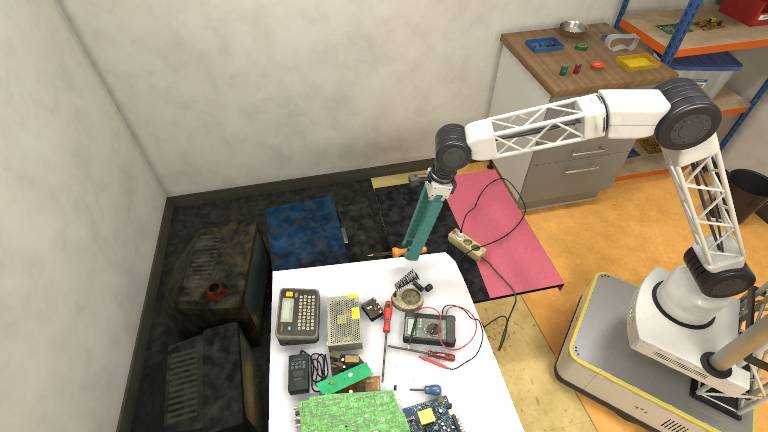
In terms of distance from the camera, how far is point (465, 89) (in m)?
2.490

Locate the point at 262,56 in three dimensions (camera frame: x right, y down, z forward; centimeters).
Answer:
(-62.0, -81.4, 209.7)

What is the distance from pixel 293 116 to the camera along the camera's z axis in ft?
7.807

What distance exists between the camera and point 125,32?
188.9 centimetres

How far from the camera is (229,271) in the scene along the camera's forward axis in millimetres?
1848

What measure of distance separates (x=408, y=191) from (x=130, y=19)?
1.490 meters

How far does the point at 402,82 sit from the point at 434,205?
1.444 metres

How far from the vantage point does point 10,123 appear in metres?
1.367

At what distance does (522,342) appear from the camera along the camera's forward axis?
2.002 meters

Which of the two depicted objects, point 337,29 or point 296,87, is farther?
point 296,87

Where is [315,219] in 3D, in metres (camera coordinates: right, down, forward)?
(-0.338, 0.017, 2.030)

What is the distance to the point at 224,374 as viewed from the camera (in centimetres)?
156.9

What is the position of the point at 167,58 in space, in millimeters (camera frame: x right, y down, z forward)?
(-1058, -770, 2008)

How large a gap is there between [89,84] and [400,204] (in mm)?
1546

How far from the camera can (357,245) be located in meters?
2.004

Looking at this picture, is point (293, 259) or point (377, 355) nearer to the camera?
point (377, 355)

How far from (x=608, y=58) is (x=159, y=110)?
2335 millimetres

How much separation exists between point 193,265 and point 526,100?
1.841 meters

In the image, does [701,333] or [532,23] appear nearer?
[701,333]

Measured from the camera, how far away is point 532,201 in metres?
2.553

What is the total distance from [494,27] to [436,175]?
1.555 meters

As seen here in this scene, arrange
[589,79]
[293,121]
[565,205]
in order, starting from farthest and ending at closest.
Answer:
[565,205] → [293,121] → [589,79]

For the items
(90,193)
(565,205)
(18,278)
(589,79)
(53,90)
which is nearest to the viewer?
(18,278)
